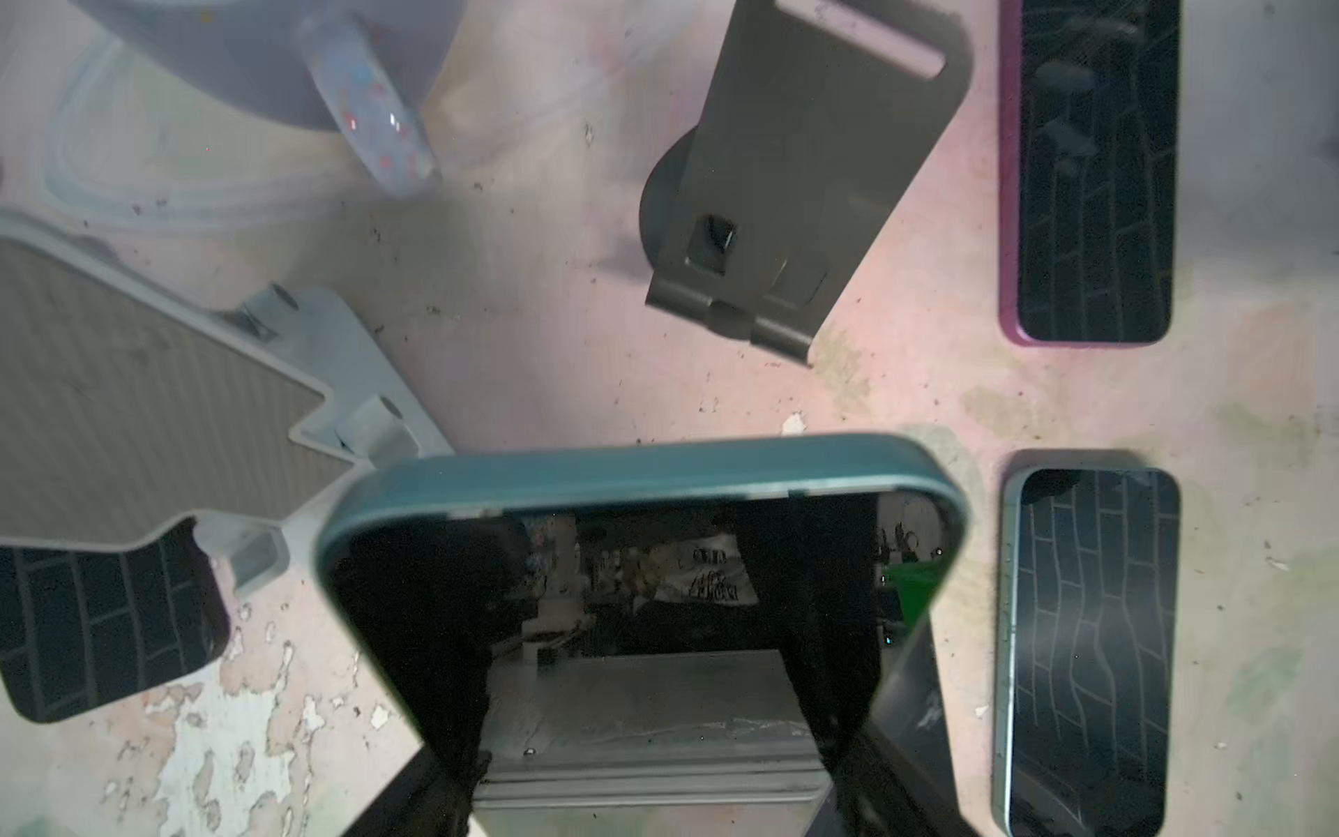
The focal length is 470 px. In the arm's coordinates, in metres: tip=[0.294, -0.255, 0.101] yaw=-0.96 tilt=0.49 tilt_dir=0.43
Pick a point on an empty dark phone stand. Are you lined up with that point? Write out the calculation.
Empty dark phone stand: at (790, 182)
Going straight down, the gripper lands at: (623, 597)
Gap right in the picture ≈ 0.040 m
Gap up in the picture ≈ 0.118 m
Picture right, in the arm's axes = (cos(yaw), sin(yaw)) = (cos(-0.96), sin(-0.96)) = (0.574, -0.819)
Picture up, in the arm's axes = (-sin(yaw), cos(yaw)) = (0.819, 0.574)
Move = gap right * picture right + gap up * picture up = 0.040 * (0.574, -0.819) + 0.118 * (0.819, 0.574) = (0.120, 0.035) m
New position = tip + move = (0.294, -0.255) + (0.120, 0.035) = (0.414, -0.220) m
Length of the move = sqrt(0.120^2 + 0.035^2) = 0.125 m
Lined up (within 0.02 m)? 0.125 >= 0.02, so no
